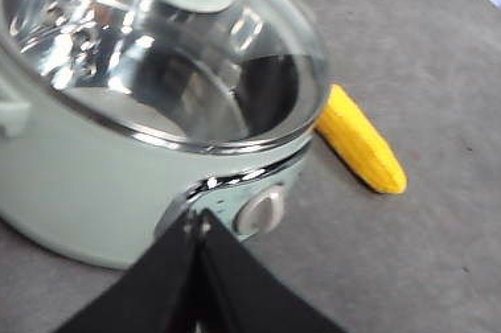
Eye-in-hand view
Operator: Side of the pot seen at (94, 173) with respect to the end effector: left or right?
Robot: left
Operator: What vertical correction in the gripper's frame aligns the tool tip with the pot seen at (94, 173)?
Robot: 73 mm down
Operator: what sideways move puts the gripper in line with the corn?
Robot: 153 mm right
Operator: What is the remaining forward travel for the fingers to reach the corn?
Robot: 389 mm
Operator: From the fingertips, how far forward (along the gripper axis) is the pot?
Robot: 171 mm
